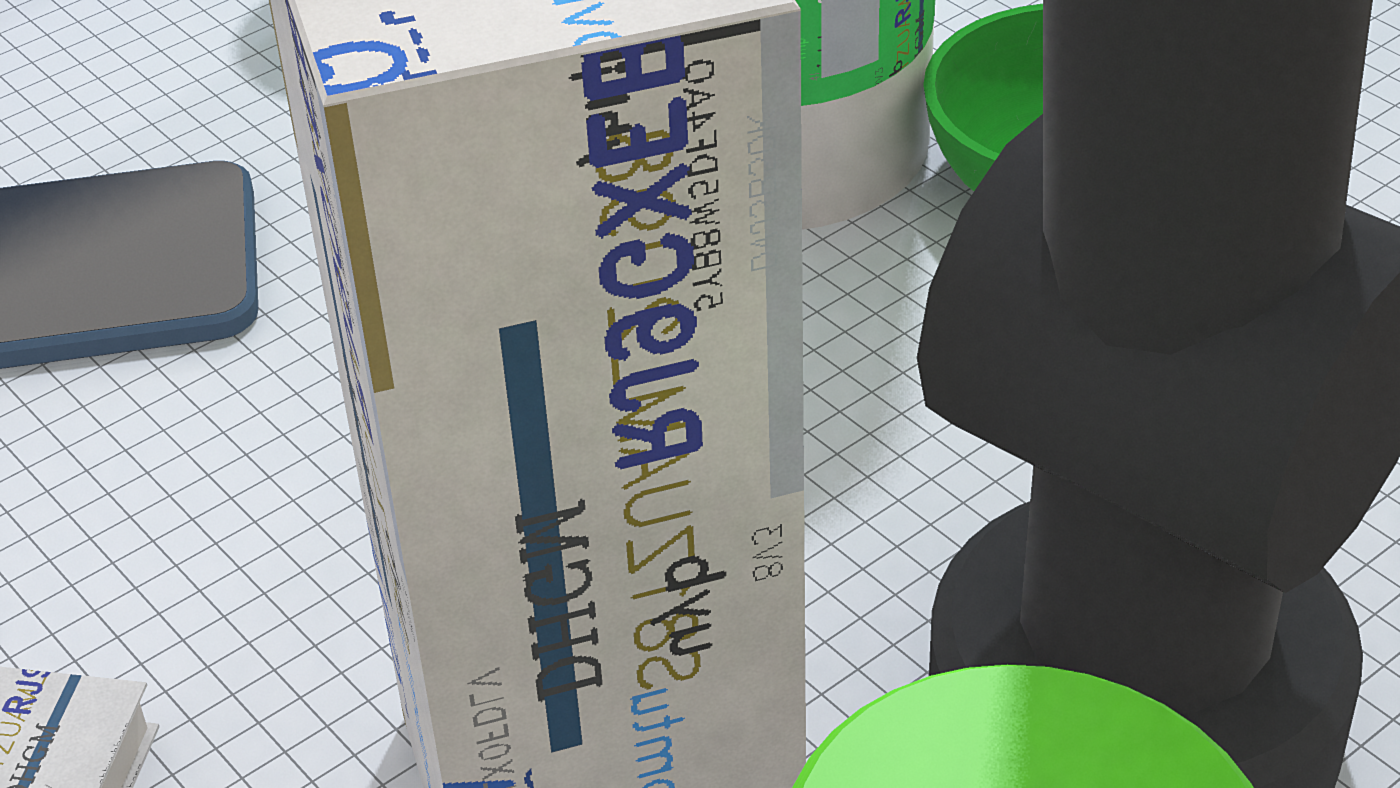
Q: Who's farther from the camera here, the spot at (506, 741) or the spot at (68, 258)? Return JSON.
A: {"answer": "spot at (68, 258)"}
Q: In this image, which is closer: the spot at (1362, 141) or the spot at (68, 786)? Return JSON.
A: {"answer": "spot at (68, 786)"}
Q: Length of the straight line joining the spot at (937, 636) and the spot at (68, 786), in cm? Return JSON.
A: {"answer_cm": 17.8}
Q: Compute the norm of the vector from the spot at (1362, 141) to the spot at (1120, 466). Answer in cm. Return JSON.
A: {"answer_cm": 28.0}
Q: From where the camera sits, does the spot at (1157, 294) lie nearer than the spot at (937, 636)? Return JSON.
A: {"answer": true}
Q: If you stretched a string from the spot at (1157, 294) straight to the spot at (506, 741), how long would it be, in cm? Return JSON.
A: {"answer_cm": 13.6}
